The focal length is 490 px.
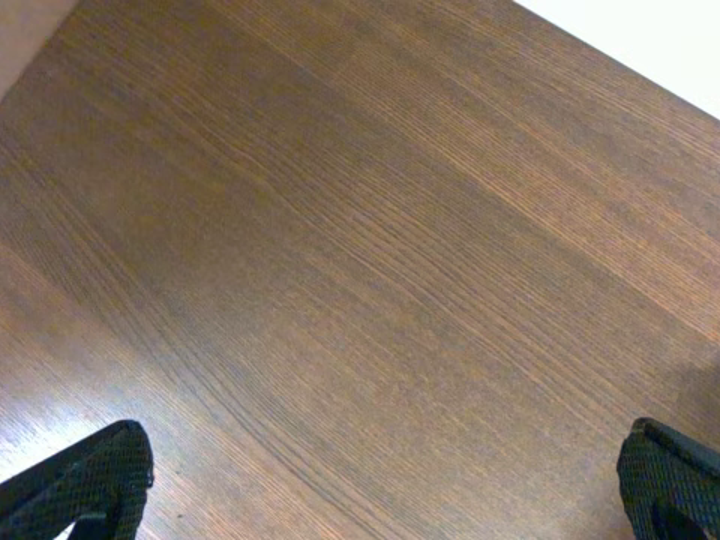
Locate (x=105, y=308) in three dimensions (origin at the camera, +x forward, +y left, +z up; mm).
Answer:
(424, 213, -32)

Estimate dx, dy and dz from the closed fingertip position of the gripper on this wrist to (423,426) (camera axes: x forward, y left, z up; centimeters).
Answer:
(27.1, -4.3, -8.5)

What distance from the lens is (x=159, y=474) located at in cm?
39.6

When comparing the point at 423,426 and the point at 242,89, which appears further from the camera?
the point at 242,89

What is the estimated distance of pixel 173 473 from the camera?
0.394m

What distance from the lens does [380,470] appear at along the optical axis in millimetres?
367

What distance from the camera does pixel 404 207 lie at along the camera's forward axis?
39.3 centimetres

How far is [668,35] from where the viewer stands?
0.331 m

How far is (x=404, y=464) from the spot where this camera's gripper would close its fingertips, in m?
0.293

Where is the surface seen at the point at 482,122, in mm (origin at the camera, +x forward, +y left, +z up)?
(392, -100, 121)

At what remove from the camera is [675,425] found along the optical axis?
1.101 ft

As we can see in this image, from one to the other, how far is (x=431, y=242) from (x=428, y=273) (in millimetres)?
25

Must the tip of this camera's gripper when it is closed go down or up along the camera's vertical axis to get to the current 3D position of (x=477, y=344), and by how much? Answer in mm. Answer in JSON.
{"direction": "down", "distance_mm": 23}

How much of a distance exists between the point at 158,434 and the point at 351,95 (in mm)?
320

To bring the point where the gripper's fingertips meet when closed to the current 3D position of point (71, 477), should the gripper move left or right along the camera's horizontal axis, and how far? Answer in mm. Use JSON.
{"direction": "left", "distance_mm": 49}

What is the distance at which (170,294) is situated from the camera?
0.416 metres

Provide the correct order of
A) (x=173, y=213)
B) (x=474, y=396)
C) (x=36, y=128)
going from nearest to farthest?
(x=474, y=396)
(x=173, y=213)
(x=36, y=128)

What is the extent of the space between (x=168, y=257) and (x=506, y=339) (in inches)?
11.22

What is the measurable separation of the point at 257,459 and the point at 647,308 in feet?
1.051

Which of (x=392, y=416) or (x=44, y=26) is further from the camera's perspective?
(x=44, y=26)

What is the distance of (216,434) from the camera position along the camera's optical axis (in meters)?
0.393

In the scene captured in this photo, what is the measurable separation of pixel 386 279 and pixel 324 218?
0.237ft

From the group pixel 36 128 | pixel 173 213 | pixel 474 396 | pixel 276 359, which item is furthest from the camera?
pixel 36 128

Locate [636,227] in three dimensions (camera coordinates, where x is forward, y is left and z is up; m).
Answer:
(0.359, -0.213, 0.033)

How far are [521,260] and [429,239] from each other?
0.073 meters

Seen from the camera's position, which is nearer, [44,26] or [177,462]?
[177,462]

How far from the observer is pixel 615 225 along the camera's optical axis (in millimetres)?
362
